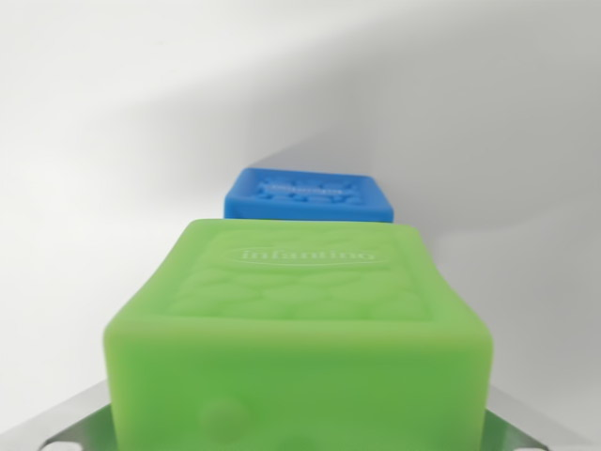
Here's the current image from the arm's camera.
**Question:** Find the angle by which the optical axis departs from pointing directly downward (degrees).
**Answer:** 16

